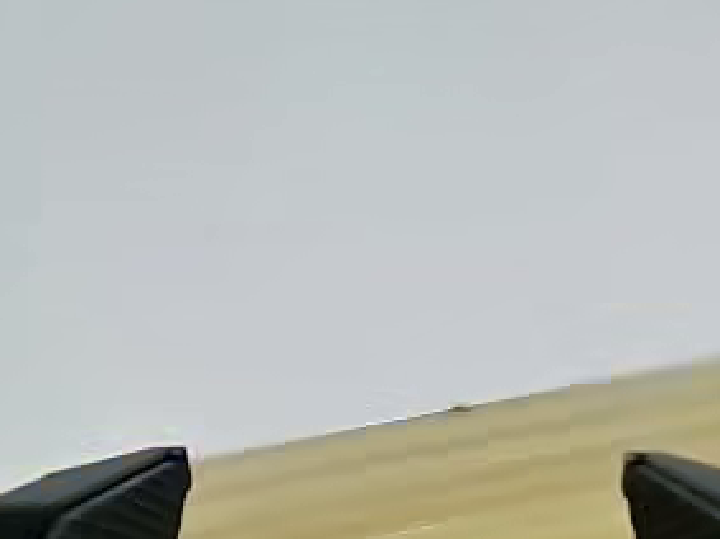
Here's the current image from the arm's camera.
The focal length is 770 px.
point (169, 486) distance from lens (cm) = 9
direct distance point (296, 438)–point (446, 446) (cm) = 14
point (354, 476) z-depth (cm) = 58
